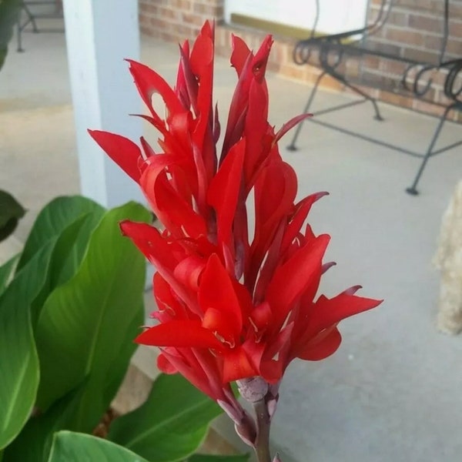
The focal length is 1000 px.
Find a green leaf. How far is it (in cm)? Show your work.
Location: (93, 321)
Edges: (75, 427), (127, 204)
Span in pixels = sqrt((127 - 75)**2 + (427 - 204)**2) = 229 px
True span ~ 22.2 cm
Depth = focal length * true span / span in pixels = 1000 * 22.2 / 229 = 96.9 cm
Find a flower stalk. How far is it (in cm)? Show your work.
Location: (216, 240)
Edges: (189, 43), (275, 459)
Span in pixels = sqrt((275 - 189)**2 + (459 - 43)**2) = 425 px
True span ~ 24.1 cm
Depth = focal length * true span / span in pixels = 1000 * 24.1 / 425 = 56.7 cm
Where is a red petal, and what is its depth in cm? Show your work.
Location: (270, 209)
Edges: (250, 284), (282, 162)
Span in pixels = sqrt((282 - 250)**2 + (284 - 162)**2) = 126 px
True span ~ 7.3 cm
Depth = focal length * true span / span in pixels = 1000 * 7.3 / 126 = 57.9 cm
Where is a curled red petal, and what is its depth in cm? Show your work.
Location: (227, 191)
Edges: (219, 242), (236, 144)
Span in pixels = sqrt((236 - 219)**2 + (242 - 144)**2) = 99 px
True span ~ 5.5 cm
Depth = focal length * true span / span in pixels = 1000 * 5.5 / 99 = 55.6 cm
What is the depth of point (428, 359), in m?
1.140
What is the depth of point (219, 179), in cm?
55.5
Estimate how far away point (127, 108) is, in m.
1.219
